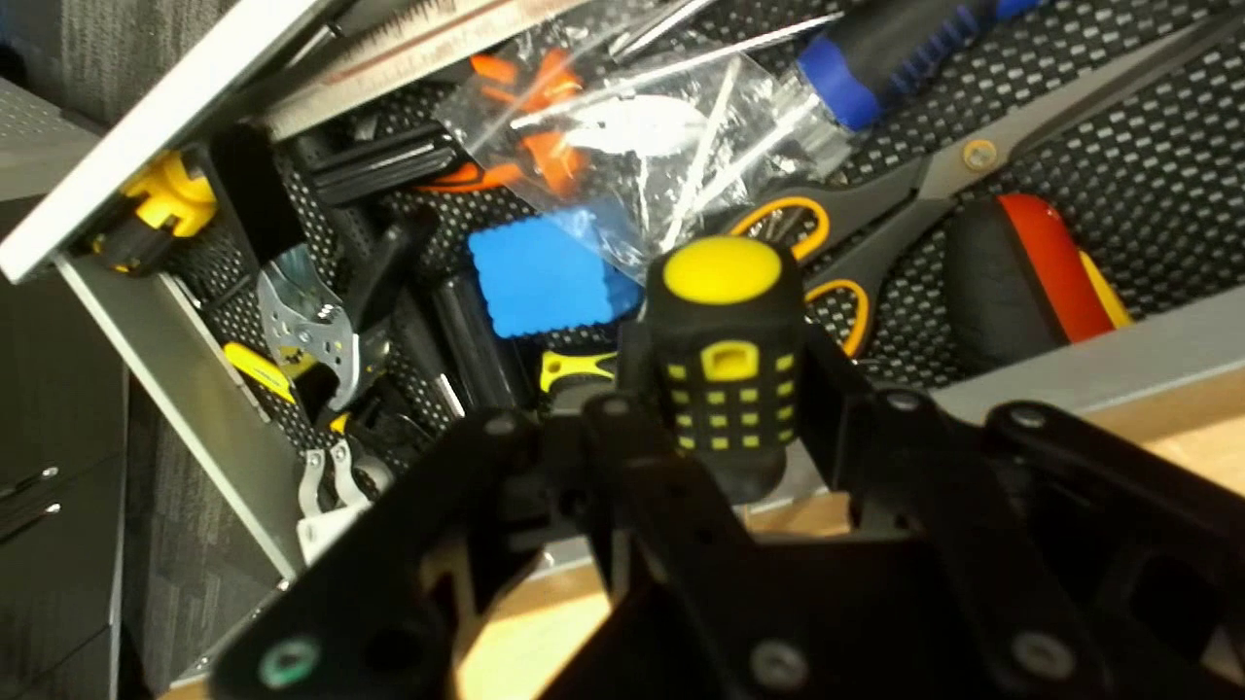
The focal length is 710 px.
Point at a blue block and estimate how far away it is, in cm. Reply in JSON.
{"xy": [551, 288], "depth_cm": 29.1}
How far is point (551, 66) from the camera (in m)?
0.275
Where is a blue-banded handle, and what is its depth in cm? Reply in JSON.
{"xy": [871, 61], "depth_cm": 24.0}
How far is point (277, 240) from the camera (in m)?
0.326
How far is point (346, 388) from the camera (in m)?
0.331
